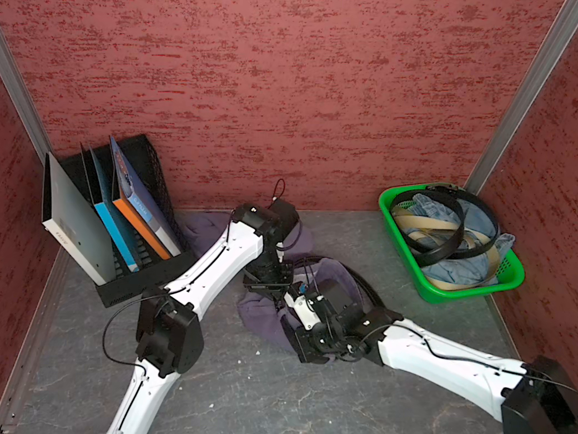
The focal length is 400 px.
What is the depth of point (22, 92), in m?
0.942
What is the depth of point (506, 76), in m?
0.935
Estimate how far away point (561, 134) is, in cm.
86.4
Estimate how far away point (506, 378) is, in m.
0.468
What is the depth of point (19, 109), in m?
0.969
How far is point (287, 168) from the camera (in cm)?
114.2
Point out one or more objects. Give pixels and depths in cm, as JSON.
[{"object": "tan woven belt", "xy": [405, 216], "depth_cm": 114.3}, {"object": "orange folder", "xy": [134, 222], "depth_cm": 89.4}, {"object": "cyan folder", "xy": [102, 198], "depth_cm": 83.1}, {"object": "green plastic basket", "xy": [450, 245], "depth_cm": 97.7}, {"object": "blue white folder", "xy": [147, 196], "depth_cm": 112.7}, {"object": "black perforated file rack", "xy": [136, 229], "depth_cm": 91.4}]
